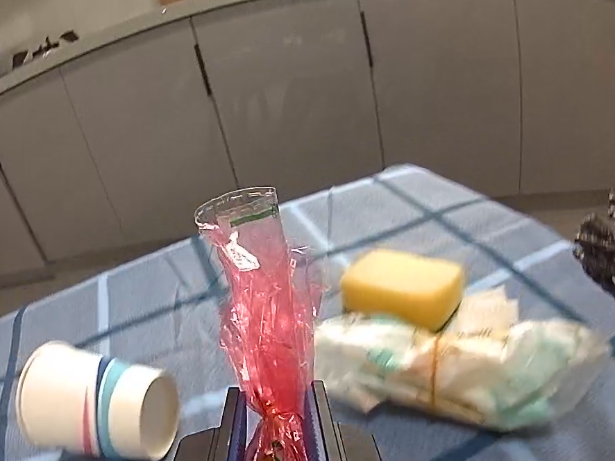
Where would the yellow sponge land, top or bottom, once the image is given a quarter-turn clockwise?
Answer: Bottom
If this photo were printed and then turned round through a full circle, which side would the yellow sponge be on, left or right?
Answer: Right
